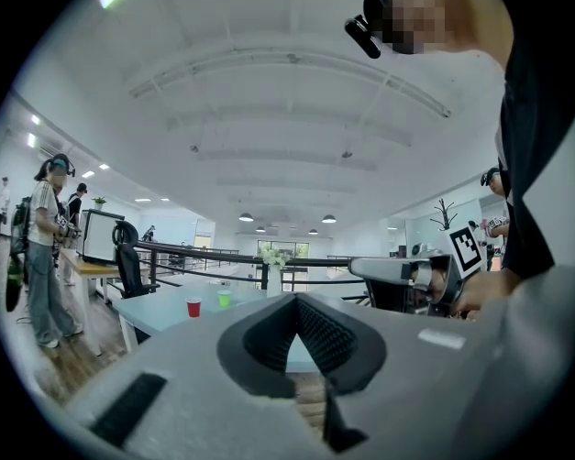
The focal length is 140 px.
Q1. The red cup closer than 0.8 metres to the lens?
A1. yep

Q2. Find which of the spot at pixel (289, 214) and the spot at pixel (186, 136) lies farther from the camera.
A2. the spot at pixel (289, 214)

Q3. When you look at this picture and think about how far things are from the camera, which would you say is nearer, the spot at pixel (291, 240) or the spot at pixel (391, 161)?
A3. the spot at pixel (391, 161)

